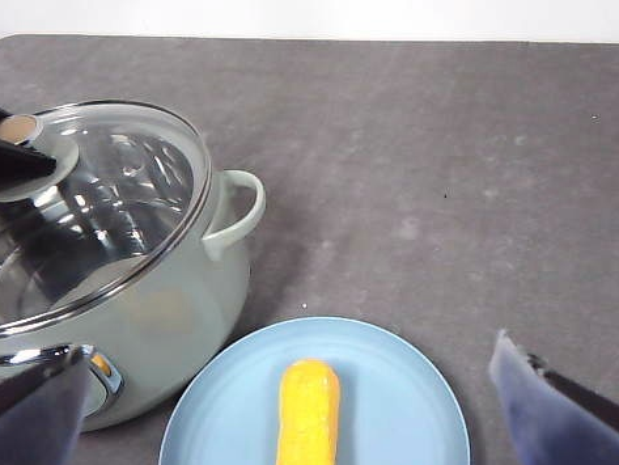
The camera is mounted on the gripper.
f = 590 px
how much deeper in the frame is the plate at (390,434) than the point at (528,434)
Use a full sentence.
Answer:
Behind the point at (528,434), at a greater camera distance, sits the plate at (390,434), by 0.278 m.
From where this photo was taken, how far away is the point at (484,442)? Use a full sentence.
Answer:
Looking through the camera, the point at (484,442) is about 0.388 m away.
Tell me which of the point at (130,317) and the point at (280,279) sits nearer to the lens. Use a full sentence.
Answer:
Of the point at (280,279) and the point at (130,317), the one nearer the lens is the point at (130,317).
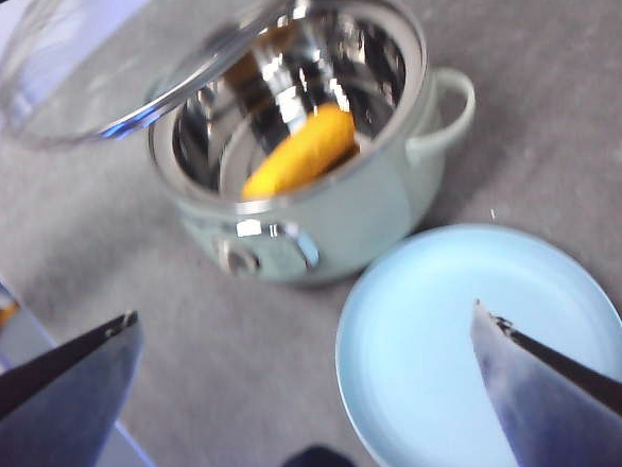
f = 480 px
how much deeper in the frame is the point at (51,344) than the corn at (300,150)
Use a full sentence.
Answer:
Behind the corn at (300,150), at a greater camera distance, sits the point at (51,344), by 0.080 m.
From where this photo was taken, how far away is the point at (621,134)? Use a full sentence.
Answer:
Looking through the camera, the point at (621,134) is about 0.421 m away.
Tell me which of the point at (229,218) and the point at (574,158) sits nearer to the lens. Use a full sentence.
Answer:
Of the point at (574,158) and the point at (229,218), the one nearer the lens is the point at (229,218).
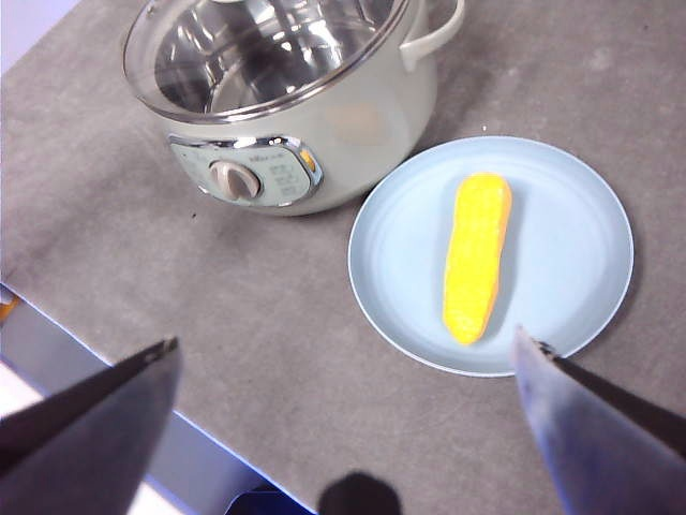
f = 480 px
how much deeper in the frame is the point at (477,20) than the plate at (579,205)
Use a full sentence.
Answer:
Behind the plate at (579,205), at a greater camera distance, sits the point at (477,20), by 0.138 m.
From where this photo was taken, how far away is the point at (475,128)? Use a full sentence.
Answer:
Looking through the camera, the point at (475,128) is about 0.438 m away.
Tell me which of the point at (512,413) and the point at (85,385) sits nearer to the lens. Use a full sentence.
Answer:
Of the point at (85,385) and the point at (512,413), the one nearer the lens is the point at (85,385).
